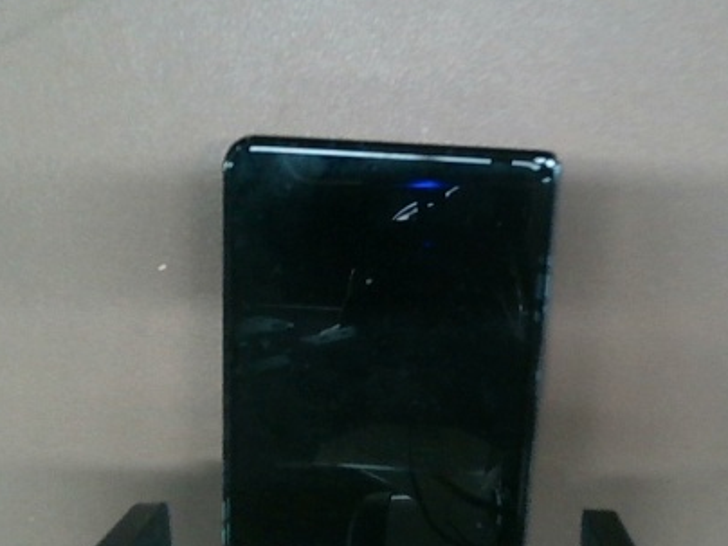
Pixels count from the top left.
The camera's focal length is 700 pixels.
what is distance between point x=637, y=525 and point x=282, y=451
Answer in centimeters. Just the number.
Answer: 8.8
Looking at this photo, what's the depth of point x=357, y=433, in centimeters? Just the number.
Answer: 15.3
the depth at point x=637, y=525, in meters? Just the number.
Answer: 0.166
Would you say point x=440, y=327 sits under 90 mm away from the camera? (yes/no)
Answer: No
